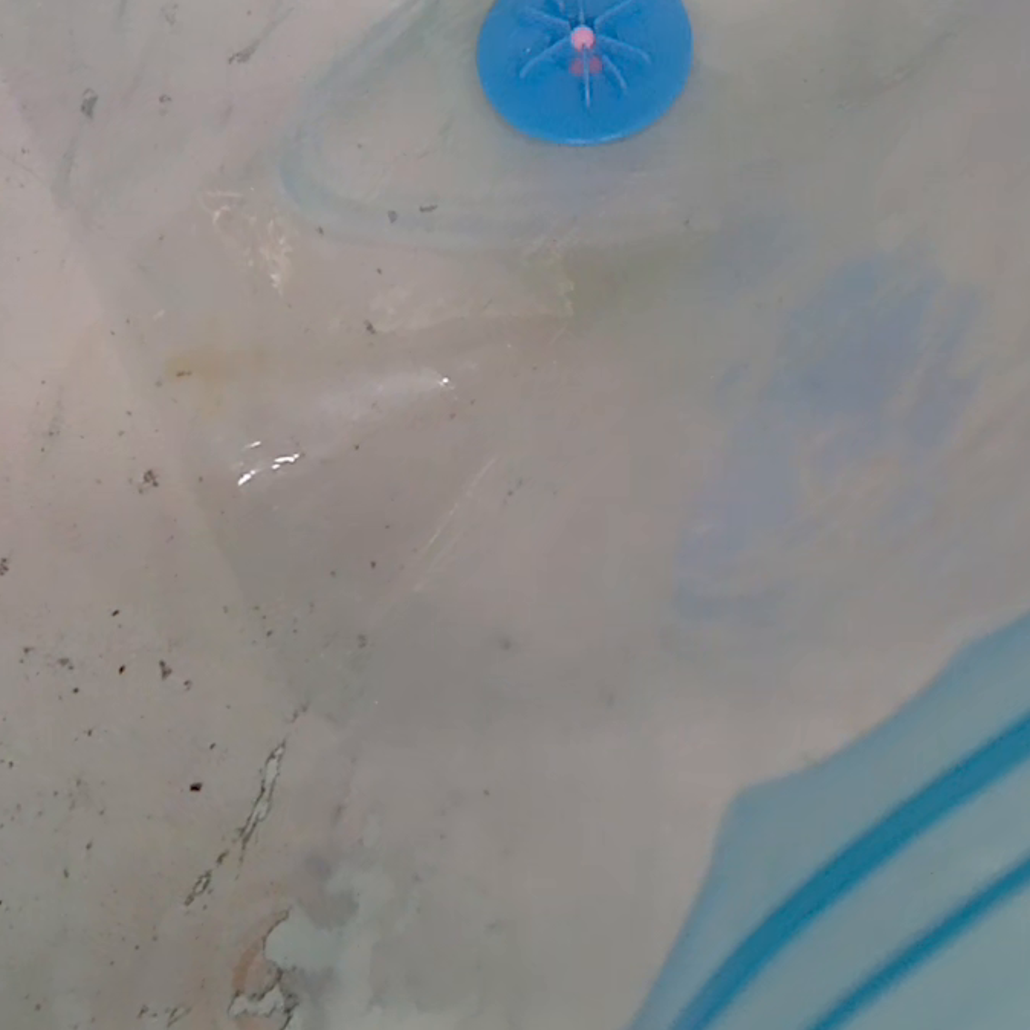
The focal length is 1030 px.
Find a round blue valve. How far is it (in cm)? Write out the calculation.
Pixel: (584, 43)
Edge pixels: (477, 49), (691, 49)
Size in pixels = 691 - 477 = 214 px
True size: about 5.4 cm
Distance = focal length * true size / size in pixels = 1030 * 5.4 / 214 = 26.0 cm
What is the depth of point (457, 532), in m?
0.226
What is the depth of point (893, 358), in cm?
23.1
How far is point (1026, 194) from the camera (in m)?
0.241
